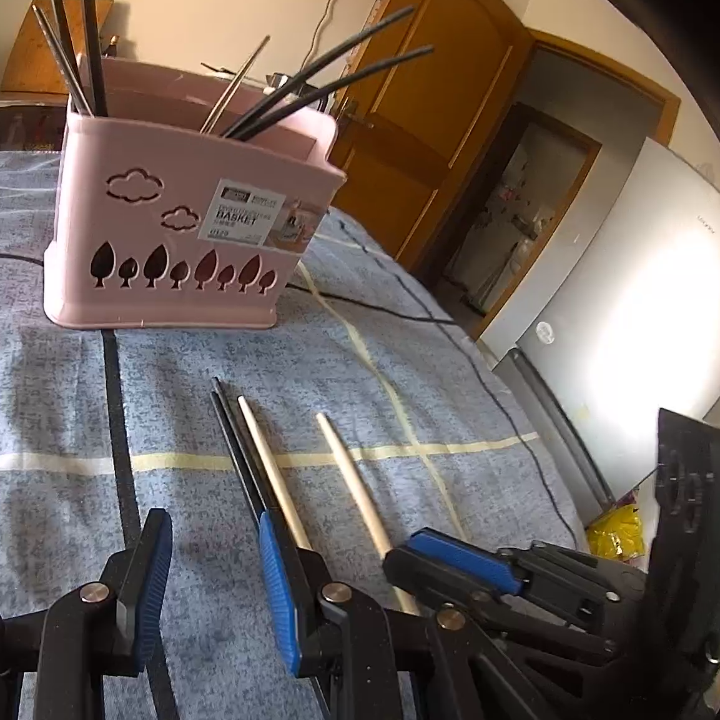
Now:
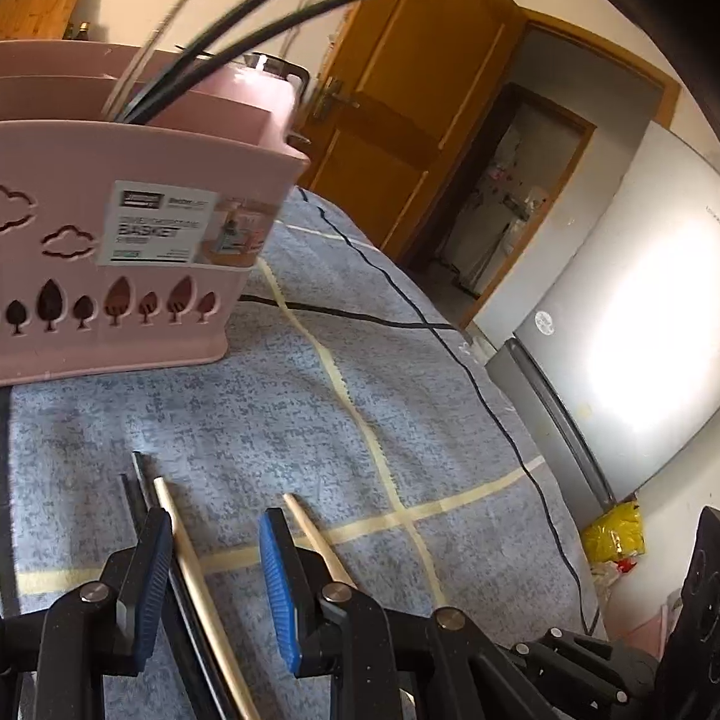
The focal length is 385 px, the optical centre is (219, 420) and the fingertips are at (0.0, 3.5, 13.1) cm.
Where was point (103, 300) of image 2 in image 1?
[195, 267]
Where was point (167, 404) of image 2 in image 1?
[238, 351]
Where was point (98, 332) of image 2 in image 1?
[186, 293]
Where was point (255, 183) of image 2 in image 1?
[311, 191]
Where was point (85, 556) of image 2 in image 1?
[186, 444]
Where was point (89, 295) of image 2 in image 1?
[186, 261]
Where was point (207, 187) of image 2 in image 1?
[279, 191]
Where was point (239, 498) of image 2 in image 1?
[296, 419]
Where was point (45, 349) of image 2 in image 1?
[143, 302]
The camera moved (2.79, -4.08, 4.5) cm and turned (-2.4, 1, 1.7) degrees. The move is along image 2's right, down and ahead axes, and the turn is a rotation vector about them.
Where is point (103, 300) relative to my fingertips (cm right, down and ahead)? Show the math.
Match in image 1: (195, 267)
Lens distortion: small
Without the rotation = (195, 267) rotated by (2.4, -1, -1.7) degrees = (183, 249)
Parallax in x = 183 - 103 = 80 px
Pixels from centre = 183 - 219 = -36 px
Depth = (focal length × move right - pixels from centre × move ahead) / parallax = (385 × 2.79 - (-36) × 4.5) / 80 = (1074.15 - (-162)) / 80 = 1236.15 / 80 = 15.5 cm
Right of the camera ≈ -4.9 cm
Down from the camera ≈ -5.1 cm
From the fingertips = (right, down, depth) - fingertips = (-4.9, -5.1, 15.5) - (0.0, 3.5, 13.1) = (-4.9, -8.6, 2.4) cm
Would the fingertips close on that exact spot? no
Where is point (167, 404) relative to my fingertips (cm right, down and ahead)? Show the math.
Match in image 1: (238, 351)
Lens distortion: small
Without the rotation = (238, 351) rotated by (2.4, -1, -1.7) degrees = (229, 334)
Parallax in y = 334 - 404 = -70 px
Pixels from centre = 334 - 420 = -86 px
Depth = (focal length × move down - pixels from centre × move ahead) / parallax = (385 × (-4.08) - (-86) × 4.5) / (-70) = (-1570.8 - (-387)) / (-70) = -1183.8 / (-70) = 16.9 cm
Right of the camera = (x - centre x) × depth / focal length = (167 - 219) × 16.9 / 385 = -2.3 cm
Down from the camera = (y - centre y) × depth / focal length = (404 - 420) × 16.9 / 385 = -0.7 cm
From the fingertips = (right, down, depth) - fingertips = (-2.3, -0.7, 16.9) - (0.0, 3.5, 13.1) = (-2.3, -4.2, 3.8) cm
Would the fingertips close on that exact spot? no
